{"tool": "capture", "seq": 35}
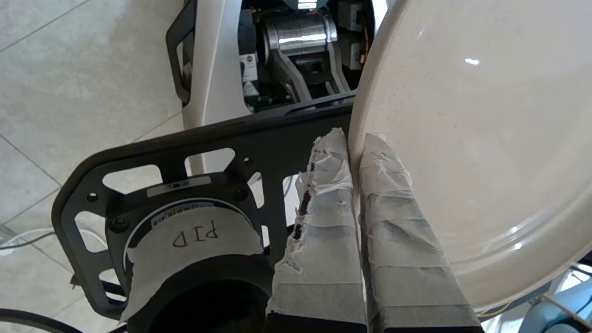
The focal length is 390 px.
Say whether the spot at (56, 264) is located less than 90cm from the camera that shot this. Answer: No.
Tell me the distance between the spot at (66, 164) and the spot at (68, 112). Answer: 14.8cm.
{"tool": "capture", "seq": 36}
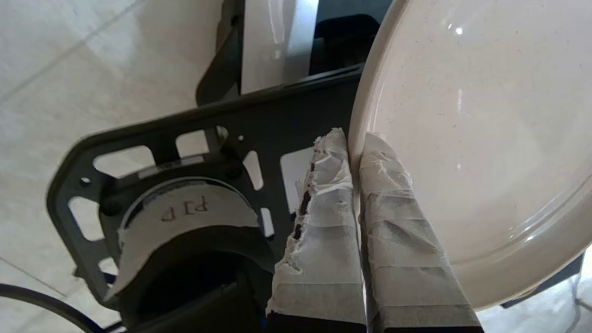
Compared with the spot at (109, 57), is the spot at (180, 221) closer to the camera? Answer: Yes.
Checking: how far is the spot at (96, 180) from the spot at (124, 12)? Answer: 46.7cm.
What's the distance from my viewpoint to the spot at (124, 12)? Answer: 62.3cm.
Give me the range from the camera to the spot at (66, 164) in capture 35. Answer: 106.2cm.
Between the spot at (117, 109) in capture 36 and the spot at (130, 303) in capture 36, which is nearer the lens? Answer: The spot at (130, 303) in capture 36.
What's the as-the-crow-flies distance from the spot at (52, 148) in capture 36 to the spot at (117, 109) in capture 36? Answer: 12.1cm.
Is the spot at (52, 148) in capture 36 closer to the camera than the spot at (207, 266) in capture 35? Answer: No.
